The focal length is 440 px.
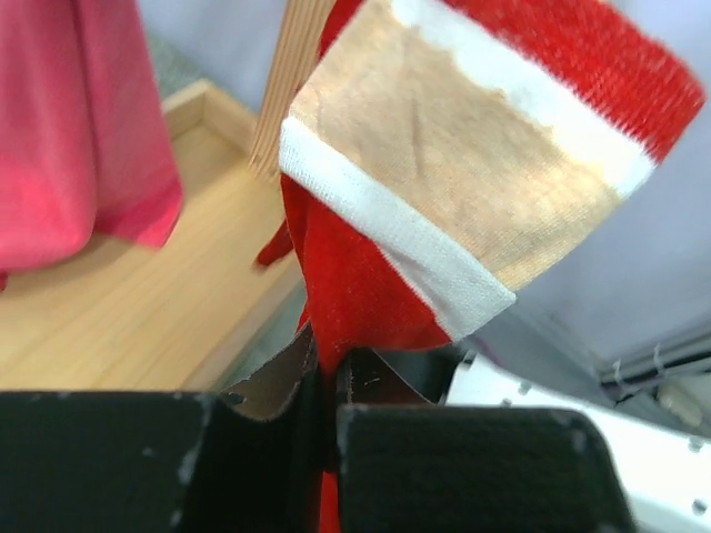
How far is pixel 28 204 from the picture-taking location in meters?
0.338

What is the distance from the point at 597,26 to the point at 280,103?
39.2 cm

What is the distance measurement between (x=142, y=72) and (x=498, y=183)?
1.098 ft

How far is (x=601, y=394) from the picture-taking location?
1.825 ft

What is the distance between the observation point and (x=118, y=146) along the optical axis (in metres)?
0.342

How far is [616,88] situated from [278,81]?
38.5 centimetres

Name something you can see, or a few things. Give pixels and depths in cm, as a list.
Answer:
- red-and-white sock [444, 200]: 8.7 cm

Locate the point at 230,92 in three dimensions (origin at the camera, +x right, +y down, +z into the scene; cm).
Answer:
(-17.4, -24.9, 60.8)

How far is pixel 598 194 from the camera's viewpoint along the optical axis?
0.255 ft

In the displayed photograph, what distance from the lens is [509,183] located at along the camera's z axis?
0.082 m

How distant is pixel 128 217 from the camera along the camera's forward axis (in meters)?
0.411

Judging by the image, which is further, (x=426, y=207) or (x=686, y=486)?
(x=686, y=486)

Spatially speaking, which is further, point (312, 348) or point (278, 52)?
point (278, 52)

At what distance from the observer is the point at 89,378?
1.133 ft

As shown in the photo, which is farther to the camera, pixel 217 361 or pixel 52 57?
pixel 217 361

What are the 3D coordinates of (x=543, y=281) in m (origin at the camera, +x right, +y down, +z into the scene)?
(0.245, 0.016, 0.559)

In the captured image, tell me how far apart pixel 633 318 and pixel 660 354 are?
49 millimetres

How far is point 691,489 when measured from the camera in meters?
0.242
